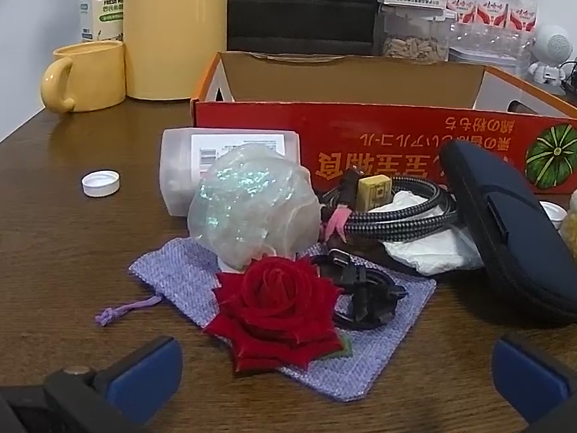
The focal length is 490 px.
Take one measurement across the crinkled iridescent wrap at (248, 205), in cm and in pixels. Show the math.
True span ≈ 6.5 cm
Opposite edges: (187, 221), (312, 189)
Apparent span = sqrt((312 - 187)^2 + (221 - 189)^2) = 129 px
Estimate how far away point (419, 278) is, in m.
0.268
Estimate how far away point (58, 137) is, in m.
0.454
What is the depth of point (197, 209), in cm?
23.3
